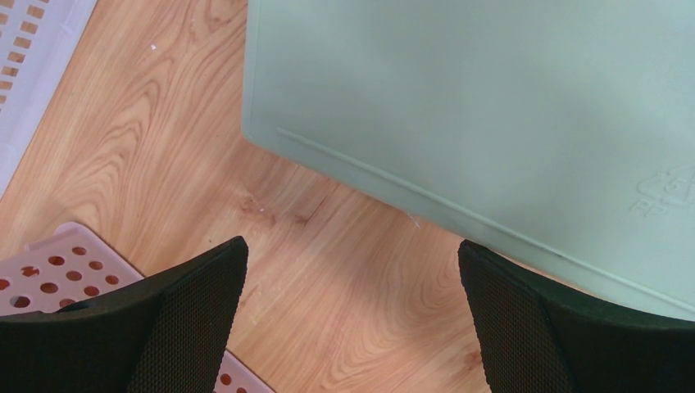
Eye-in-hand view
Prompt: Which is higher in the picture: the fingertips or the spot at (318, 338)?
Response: the fingertips

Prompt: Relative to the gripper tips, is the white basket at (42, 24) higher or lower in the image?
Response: higher

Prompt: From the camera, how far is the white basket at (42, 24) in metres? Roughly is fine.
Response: 0.21

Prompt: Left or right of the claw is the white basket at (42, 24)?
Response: left

